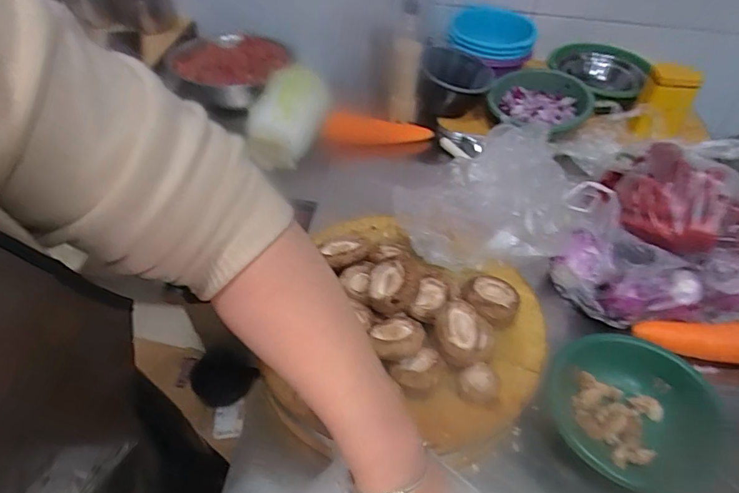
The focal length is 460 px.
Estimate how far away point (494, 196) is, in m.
0.59
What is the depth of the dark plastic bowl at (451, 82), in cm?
99.3
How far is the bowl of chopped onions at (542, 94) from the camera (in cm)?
94.3
